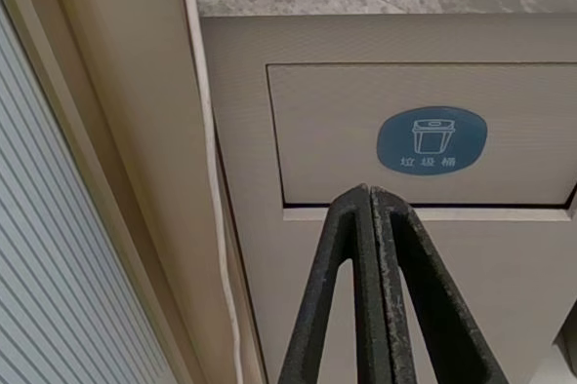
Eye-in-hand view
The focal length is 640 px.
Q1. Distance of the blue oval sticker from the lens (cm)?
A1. 58.2 cm.

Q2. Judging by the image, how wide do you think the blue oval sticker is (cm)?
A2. 10.0 cm.

